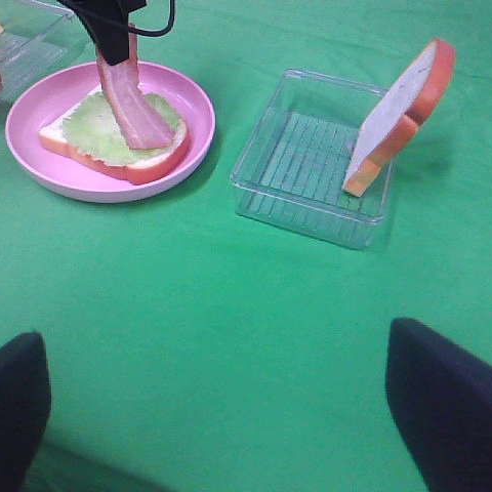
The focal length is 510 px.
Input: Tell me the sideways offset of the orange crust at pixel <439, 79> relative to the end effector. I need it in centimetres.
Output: 18.9 cm to the right to line up with the orange crust at pixel <439, 79>.
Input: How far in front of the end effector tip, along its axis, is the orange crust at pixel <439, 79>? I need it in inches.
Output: Looks like 12.7 in.
